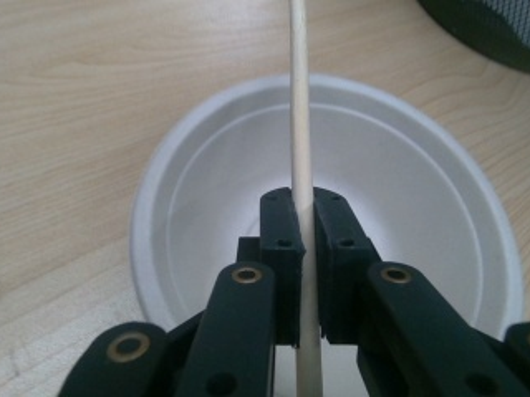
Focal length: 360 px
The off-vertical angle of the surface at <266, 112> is 26 degrees.
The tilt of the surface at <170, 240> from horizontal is 72 degrees.
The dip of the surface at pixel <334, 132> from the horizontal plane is 67 degrees.
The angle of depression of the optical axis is 62 degrees.
